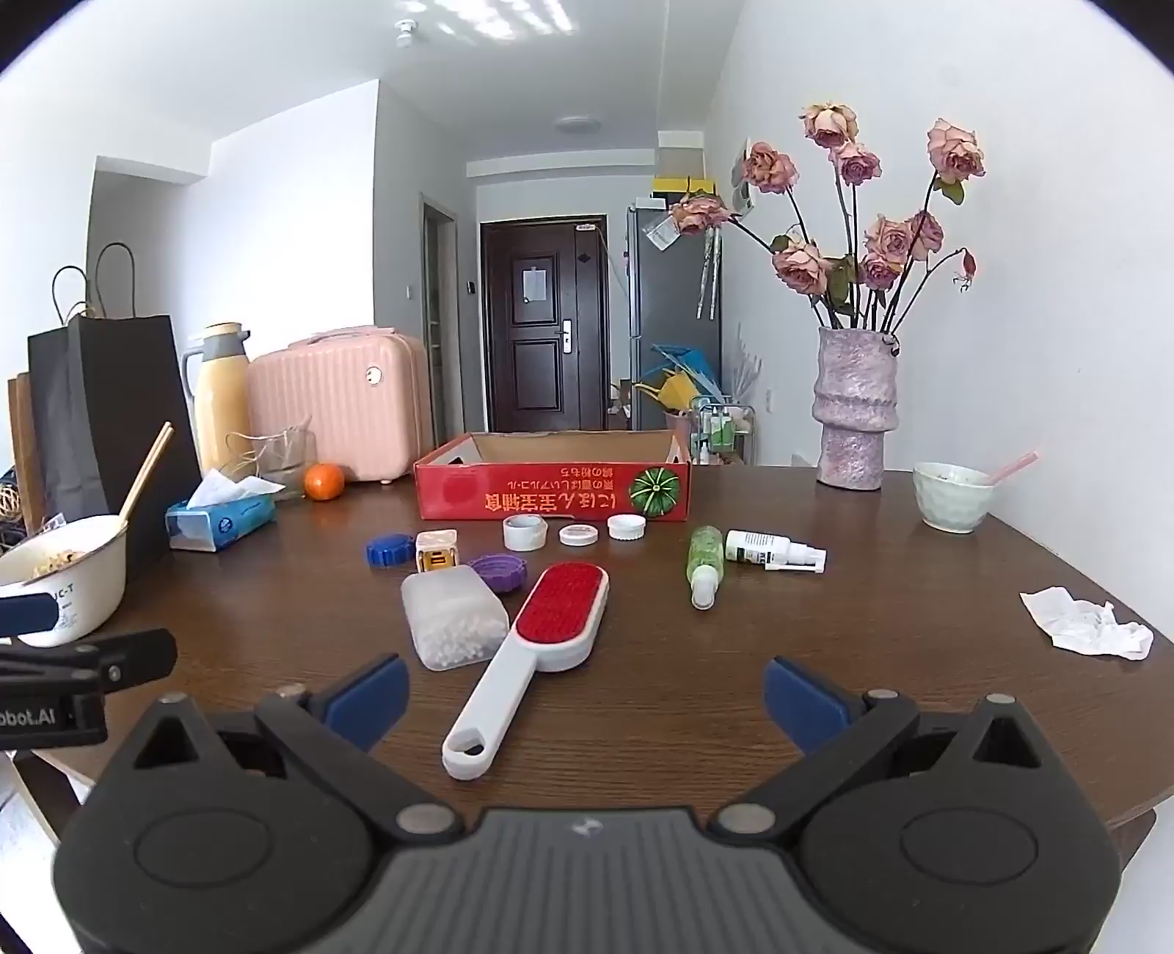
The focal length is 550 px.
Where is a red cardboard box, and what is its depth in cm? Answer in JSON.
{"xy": [585, 475], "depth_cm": 62.0}
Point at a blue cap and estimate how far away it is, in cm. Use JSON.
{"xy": [385, 551], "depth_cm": 52.6}
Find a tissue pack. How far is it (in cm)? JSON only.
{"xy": [210, 528], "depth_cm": 55.4}
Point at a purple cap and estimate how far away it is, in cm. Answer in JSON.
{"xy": [503, 571], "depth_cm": 46.9}
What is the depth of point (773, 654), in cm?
36.3
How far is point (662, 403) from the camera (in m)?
3.028
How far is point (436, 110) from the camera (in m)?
2.860
